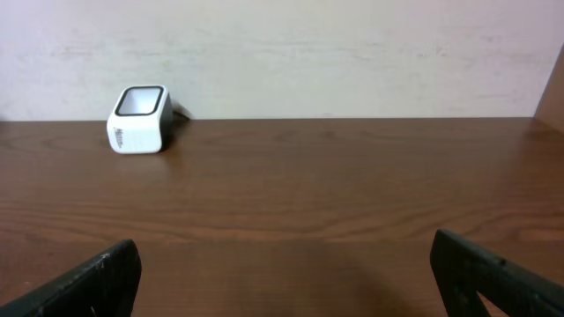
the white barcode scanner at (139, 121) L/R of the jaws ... left
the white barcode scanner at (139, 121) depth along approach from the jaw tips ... 36.6 cm
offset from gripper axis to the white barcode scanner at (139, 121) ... 22.7 cm left, then 6.7 cm down
